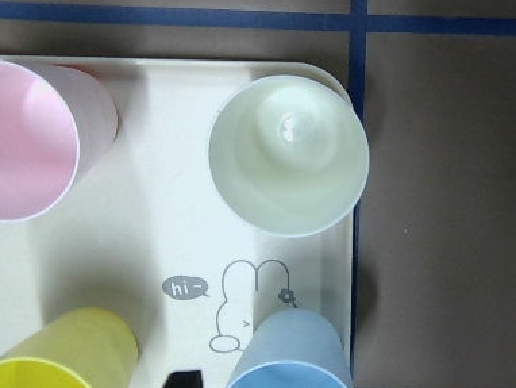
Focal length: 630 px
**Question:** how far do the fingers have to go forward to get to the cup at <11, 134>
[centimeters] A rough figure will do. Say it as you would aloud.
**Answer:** Nineteen centimetres

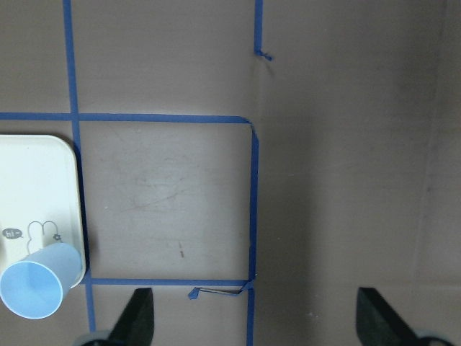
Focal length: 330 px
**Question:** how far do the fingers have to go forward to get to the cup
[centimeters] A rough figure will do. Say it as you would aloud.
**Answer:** Twenty-eight centimetres

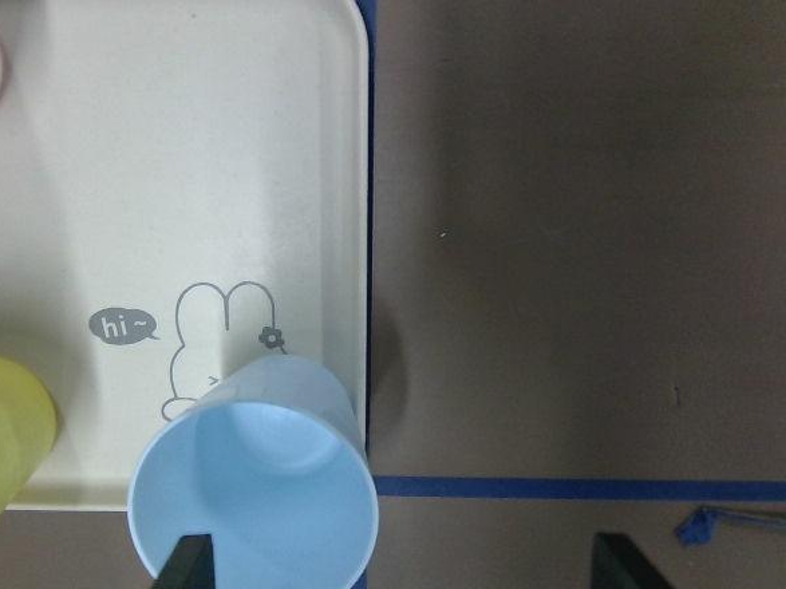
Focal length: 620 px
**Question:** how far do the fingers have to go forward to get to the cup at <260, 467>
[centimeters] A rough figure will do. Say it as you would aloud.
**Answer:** Eleven centimetres

